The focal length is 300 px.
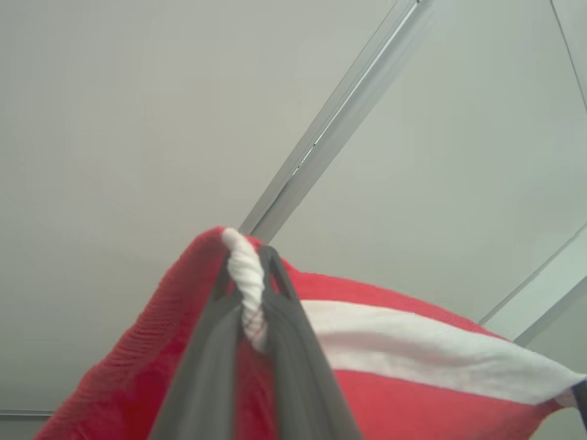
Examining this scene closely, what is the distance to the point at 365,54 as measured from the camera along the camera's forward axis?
435 millimetres

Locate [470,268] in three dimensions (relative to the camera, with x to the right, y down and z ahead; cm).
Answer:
(48.4, 13.4, 89.3)

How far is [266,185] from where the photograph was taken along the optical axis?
48.3 centimetres

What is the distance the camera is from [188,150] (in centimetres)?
39.1

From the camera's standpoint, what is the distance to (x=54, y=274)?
394mm

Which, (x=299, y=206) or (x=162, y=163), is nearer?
(x=162, y=163)

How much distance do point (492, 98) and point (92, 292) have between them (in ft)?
2.521

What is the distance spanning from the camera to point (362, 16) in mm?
399

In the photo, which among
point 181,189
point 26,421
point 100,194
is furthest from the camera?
point 26,421

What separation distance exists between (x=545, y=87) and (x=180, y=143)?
29.27 inches

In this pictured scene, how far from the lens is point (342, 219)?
593 mm

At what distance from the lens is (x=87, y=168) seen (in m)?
0.342

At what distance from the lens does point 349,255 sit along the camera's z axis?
0.654m

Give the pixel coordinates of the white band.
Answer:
[417, 348]

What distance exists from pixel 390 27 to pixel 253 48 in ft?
0.677

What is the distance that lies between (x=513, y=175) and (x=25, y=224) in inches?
37.25

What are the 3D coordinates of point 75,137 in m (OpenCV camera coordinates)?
(-0.251, -0.095, 0.319)

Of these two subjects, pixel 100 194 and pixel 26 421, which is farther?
pixel 26 421
